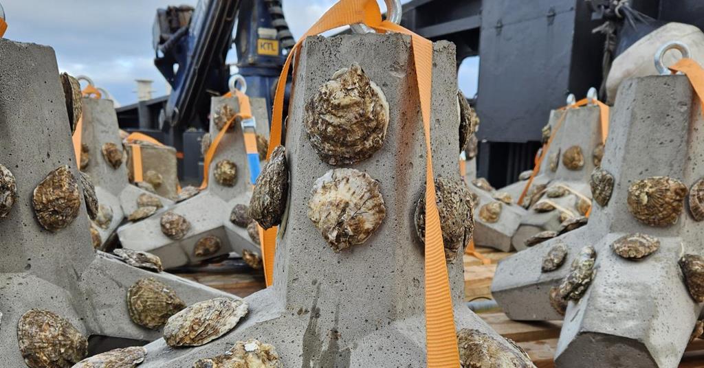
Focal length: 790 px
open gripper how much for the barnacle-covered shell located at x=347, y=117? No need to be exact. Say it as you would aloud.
eight centimetres
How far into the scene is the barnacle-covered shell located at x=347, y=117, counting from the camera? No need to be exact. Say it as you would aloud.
seventy-seven centimetres
